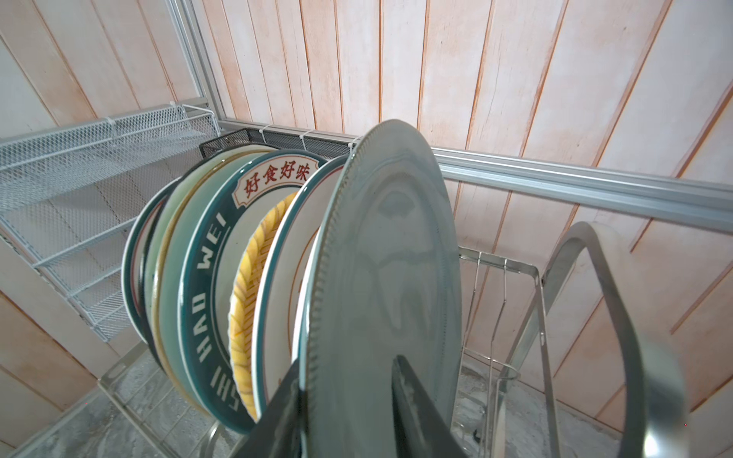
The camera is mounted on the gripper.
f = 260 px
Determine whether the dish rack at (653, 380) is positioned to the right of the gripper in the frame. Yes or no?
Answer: yes
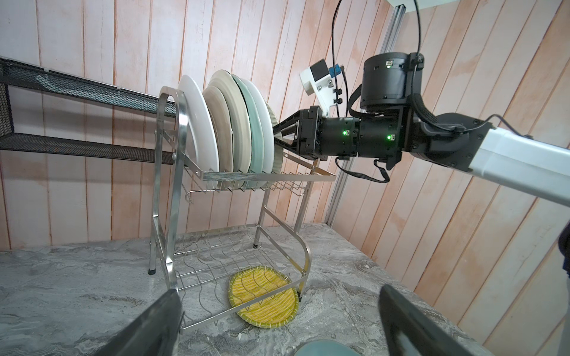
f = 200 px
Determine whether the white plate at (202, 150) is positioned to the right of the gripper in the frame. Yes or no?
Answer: no
